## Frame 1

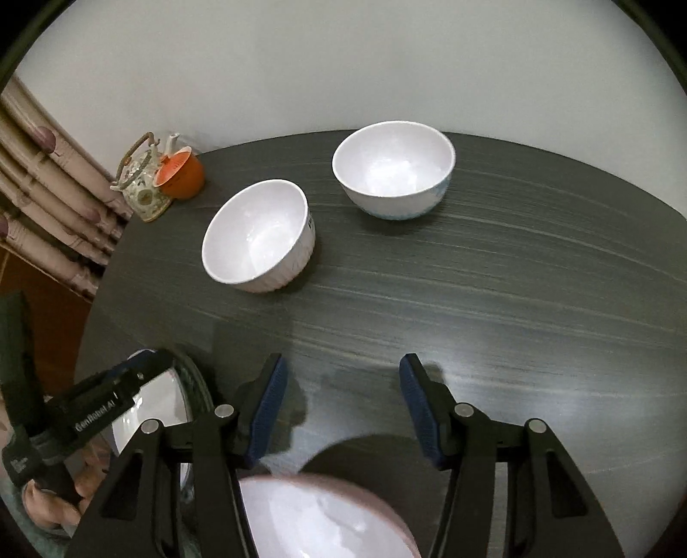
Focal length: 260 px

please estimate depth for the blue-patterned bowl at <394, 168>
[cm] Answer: About 27.6cm
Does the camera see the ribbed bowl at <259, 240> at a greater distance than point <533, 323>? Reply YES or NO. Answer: YES
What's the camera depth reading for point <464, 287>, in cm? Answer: About 21.9cm
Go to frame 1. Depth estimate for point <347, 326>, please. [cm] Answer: About 23.5cm
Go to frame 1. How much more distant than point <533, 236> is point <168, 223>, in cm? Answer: About 18.1cm
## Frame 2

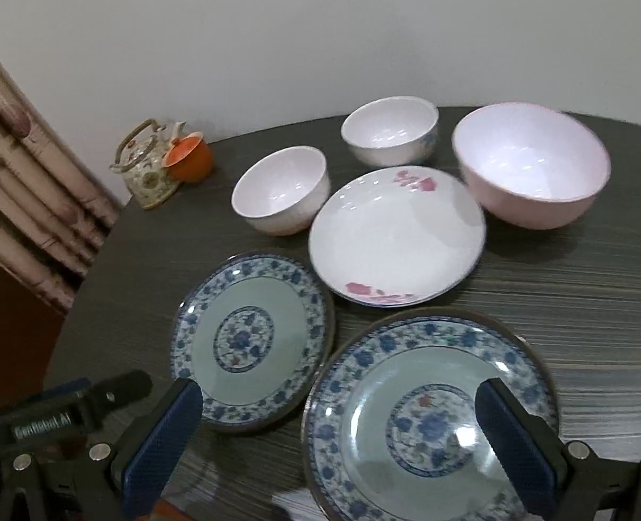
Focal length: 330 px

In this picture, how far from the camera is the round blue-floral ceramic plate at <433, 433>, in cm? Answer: About 21.5cm
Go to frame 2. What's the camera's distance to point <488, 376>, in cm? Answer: About 22.1cm
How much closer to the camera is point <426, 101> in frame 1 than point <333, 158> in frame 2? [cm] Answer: 20.3cm
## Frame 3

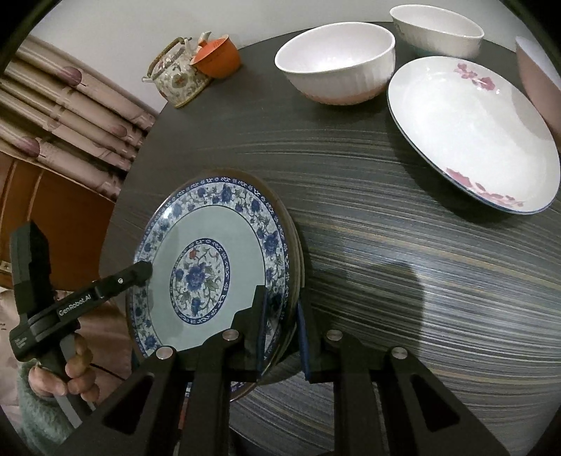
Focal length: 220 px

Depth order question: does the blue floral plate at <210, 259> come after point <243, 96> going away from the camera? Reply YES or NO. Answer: NO
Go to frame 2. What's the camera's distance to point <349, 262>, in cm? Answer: About 33.5cm
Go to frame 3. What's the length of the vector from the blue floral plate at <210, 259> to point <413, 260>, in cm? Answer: About 14.9cm
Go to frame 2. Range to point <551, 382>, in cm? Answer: About 18.5cm
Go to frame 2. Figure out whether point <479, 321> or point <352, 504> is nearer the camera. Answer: Point <352, 504>
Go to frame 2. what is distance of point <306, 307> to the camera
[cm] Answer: About 32.1cm
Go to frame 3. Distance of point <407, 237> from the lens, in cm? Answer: About 13.2cm
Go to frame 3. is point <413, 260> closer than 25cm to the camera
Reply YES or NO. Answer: YES
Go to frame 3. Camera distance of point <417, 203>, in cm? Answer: About 13.4cm
